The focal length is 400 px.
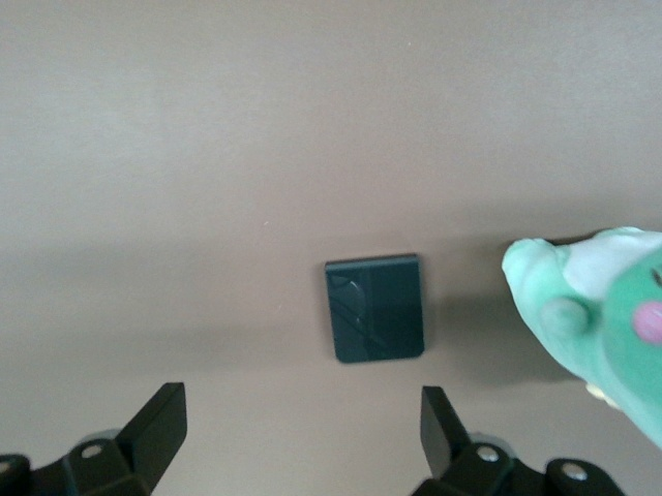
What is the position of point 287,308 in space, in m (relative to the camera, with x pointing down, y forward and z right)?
(0.049, 0.332, -0.038)

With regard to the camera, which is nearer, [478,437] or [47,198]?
[47,198]

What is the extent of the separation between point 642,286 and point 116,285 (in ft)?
1.167

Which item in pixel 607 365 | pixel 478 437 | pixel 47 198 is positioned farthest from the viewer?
pixel 478 437

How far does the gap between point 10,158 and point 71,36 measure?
0.108 meters

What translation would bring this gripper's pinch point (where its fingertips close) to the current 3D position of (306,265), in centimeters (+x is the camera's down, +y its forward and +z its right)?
(-4.7, 15.9, -1.1)

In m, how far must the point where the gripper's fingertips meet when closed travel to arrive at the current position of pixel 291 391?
0.197

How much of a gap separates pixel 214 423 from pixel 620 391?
0.310 m

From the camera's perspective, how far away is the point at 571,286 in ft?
0.747

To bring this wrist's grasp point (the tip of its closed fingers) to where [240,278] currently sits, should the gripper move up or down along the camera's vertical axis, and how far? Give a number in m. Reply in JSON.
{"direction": "up", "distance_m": 0.036}

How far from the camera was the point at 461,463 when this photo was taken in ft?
0.331

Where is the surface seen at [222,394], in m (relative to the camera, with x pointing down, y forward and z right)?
(0.128, 0.352, -0.098)

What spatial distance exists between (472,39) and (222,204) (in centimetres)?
21.9

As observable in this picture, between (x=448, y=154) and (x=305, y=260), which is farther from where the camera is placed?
(x=305, y=260)

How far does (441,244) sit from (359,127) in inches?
4.31

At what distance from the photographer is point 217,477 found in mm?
372

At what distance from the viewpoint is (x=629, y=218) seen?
0.988ft

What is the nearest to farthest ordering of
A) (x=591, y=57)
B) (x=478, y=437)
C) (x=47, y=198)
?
1. (x=591, y=57)
2. (x=47, y=198)
3. (x=478, y=437)

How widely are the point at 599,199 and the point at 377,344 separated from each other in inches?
7.96

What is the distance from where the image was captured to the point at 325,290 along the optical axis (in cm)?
32.7

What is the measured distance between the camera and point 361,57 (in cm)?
28.6

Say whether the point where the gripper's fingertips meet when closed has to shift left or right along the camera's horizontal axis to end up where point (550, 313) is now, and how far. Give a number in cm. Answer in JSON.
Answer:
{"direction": "right", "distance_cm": 13.9}

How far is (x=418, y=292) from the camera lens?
0.313 metres

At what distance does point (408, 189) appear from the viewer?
0.305m

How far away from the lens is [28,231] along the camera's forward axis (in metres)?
0.327

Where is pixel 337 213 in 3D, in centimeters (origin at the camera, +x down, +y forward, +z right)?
(-2.8, 31.2, 0.3)
